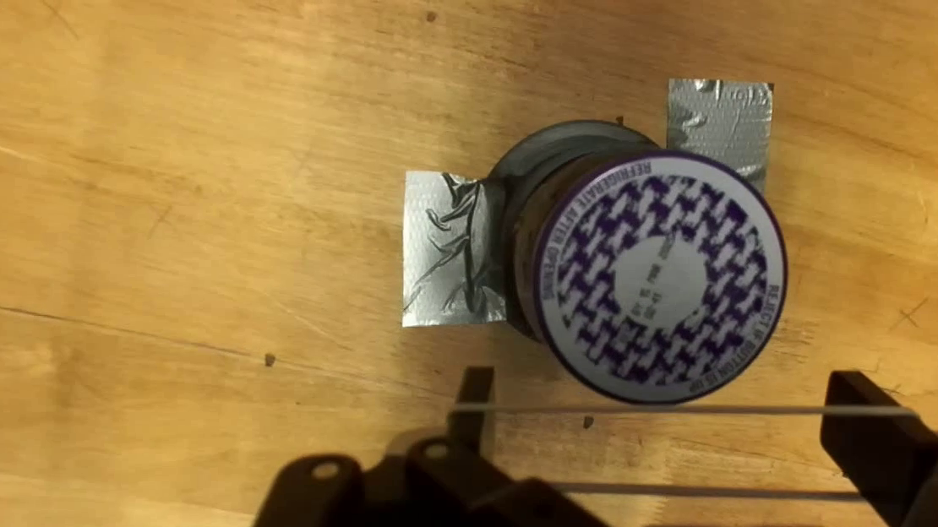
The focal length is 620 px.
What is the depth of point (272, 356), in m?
0.284
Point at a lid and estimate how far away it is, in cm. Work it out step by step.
Position in the image: (659, 258)
Edge pixels: (660, 150), (660, 403)
Size in pixels = 403 - 150 = 253 px
Real size ≈ 6.4 cm
Distance = focal length · real size / size in pixels = 620 · 6.4 / 253 = 15.7 cm
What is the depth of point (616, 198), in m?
0.152
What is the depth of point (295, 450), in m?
0.293
